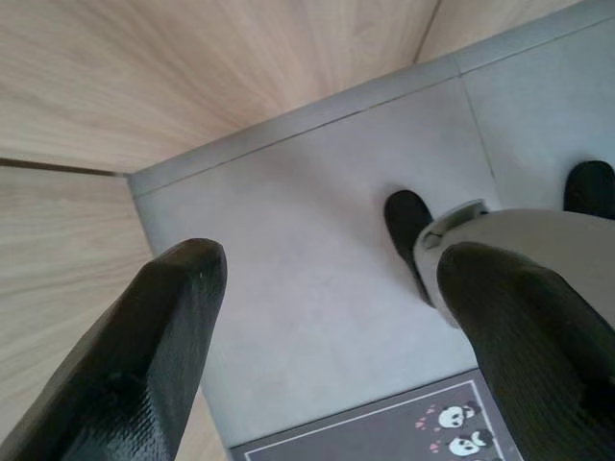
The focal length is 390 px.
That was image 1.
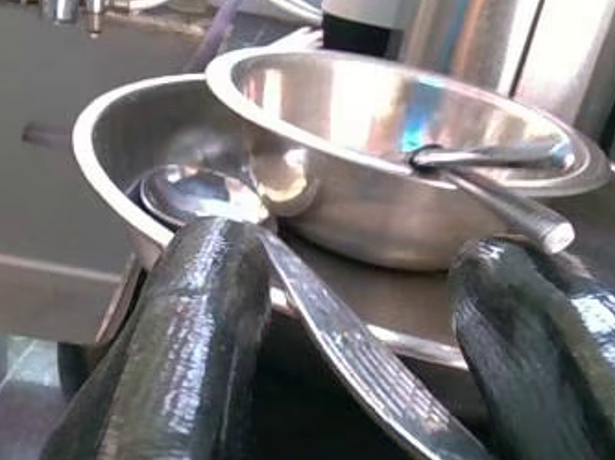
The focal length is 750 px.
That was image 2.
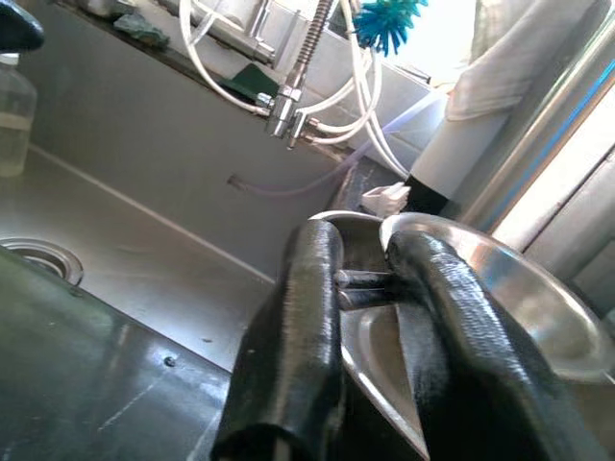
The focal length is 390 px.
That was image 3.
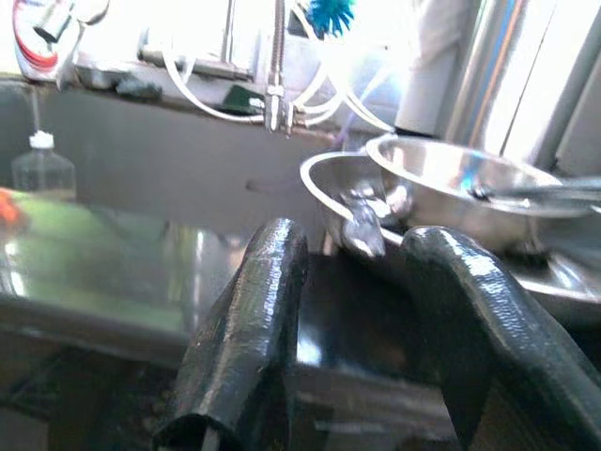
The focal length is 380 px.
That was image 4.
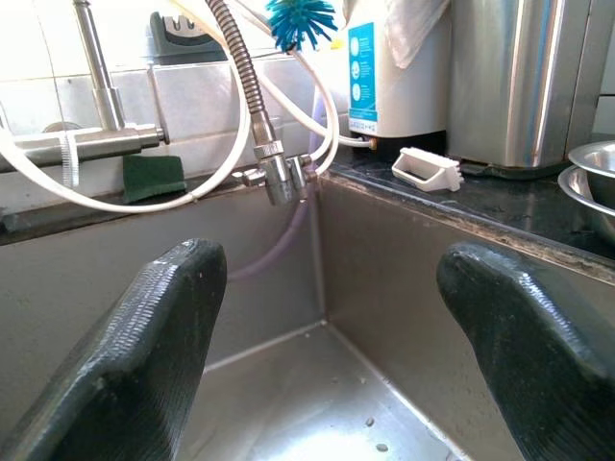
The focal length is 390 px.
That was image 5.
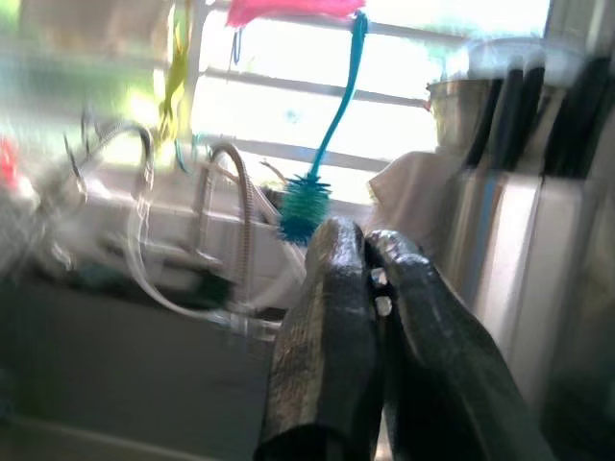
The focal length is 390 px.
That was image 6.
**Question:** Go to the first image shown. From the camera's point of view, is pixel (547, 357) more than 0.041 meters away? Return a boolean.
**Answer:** true

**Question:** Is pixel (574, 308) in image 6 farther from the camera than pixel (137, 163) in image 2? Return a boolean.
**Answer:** true

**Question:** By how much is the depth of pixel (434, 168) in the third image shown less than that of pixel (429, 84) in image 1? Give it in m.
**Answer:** 0.164 meters

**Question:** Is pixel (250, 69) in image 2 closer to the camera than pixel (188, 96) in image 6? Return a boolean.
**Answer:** true

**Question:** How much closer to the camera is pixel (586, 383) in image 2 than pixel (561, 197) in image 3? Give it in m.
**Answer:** 0.211 meters

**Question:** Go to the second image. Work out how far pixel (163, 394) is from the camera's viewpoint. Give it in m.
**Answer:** 0.061 meters

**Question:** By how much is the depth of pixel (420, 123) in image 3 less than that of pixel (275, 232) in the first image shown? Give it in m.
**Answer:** 0.127 meters

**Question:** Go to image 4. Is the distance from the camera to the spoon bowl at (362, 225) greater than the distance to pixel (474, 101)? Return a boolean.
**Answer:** false

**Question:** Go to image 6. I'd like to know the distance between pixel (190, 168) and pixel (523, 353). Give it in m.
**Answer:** 0.456 meters

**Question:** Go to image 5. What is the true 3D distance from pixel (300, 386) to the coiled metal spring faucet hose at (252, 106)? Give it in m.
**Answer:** 0.308 meters

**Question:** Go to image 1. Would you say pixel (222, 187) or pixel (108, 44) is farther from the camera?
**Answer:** pixel (222, 187)

